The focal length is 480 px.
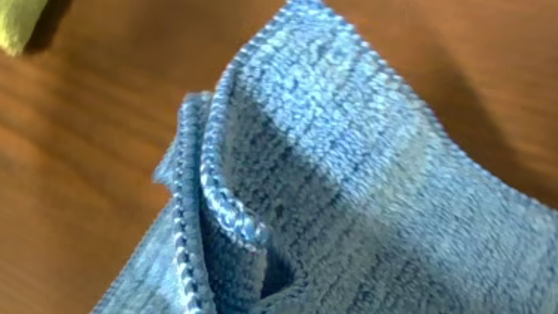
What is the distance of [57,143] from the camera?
9.19 inches

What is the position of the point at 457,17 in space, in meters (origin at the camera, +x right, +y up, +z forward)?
(0.082, 0.064, 0.237)

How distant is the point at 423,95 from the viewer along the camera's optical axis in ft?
0.73

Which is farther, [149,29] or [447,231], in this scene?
[149,29]

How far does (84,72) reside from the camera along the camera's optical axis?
24.9 centimetres

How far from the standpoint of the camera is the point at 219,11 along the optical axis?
255 mm

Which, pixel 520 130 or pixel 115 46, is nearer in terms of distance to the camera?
pixel 520 130

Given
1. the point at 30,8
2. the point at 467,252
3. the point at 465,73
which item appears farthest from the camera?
the point at 30,8

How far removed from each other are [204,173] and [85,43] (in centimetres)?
18.2

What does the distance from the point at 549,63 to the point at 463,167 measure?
6.7 centimetres

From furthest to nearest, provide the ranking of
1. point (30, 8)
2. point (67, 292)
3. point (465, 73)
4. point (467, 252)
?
1. point (30, 8)
2. point (465, 73)
3. point (67, 292)
4. point (467, 252)

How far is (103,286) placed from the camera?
202 mm

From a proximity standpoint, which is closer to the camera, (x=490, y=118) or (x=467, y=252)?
(x=467, y=252)

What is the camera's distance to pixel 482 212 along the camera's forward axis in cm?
19.0

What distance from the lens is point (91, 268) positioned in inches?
8.11

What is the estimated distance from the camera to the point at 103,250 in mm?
209

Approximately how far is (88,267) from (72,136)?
0.07m

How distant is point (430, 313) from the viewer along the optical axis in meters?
0.17

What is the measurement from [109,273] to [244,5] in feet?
0.49

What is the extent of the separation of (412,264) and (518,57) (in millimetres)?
111

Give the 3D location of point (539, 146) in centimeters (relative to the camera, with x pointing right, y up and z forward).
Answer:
(10.5, 0.4, 20.8)

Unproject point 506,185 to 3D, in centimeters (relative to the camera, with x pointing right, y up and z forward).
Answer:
(8.9, -1.1, 19.8)
